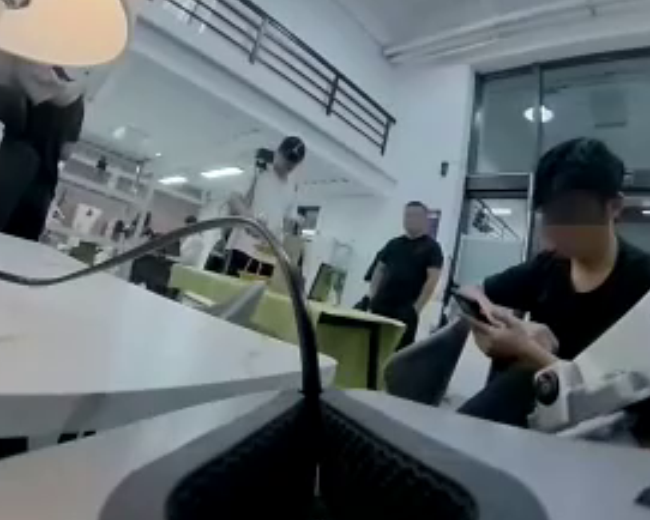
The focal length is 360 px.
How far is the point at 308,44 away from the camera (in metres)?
3.92

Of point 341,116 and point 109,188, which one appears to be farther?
point 341,116

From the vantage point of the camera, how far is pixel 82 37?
226 millimetres

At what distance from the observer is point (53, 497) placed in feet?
0.17

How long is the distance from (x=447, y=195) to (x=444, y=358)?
3806 millimetres

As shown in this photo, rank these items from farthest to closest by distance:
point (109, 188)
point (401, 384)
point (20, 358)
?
1. point (109, 188)
2. point (401, 384)
3. point (20, 358)

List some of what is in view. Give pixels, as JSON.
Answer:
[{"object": "cord", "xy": [305, 329]}]

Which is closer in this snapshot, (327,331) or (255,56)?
(327,331)

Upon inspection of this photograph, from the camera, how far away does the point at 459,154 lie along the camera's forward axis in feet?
14.37

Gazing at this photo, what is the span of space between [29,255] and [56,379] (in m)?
0.45

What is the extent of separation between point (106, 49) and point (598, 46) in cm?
537.0

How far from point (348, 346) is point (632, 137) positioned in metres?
4.12

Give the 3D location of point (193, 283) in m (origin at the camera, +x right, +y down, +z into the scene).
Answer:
(-0.657, 0.128, 1.751)

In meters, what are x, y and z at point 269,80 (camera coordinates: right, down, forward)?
(-0.569, -1.869, 3.454)

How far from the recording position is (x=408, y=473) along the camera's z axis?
0.07 m

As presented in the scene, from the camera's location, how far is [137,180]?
2960 millimetres

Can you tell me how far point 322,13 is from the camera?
403.5cm

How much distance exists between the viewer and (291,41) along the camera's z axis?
12.307ft
